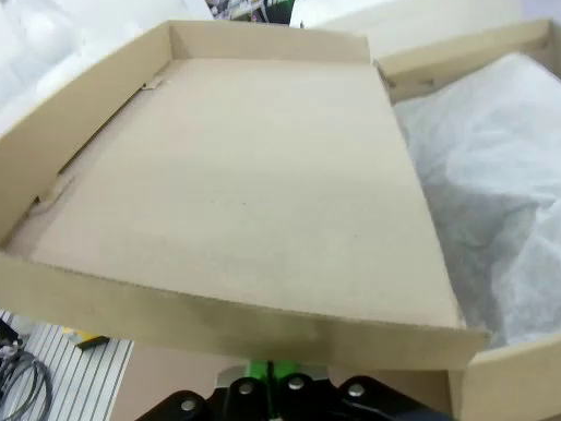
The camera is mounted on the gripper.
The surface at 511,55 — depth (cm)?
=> Approx. 33.6 centimetres
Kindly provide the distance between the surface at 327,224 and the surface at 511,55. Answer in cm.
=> Approx. 31.4 centimetres
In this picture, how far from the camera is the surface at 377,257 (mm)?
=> Approx. 160 millimetres
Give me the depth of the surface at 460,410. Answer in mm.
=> Approx. 172 millimetres
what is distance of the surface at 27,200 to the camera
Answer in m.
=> Approx. 0.166 metres
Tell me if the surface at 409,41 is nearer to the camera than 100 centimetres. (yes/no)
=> Yes
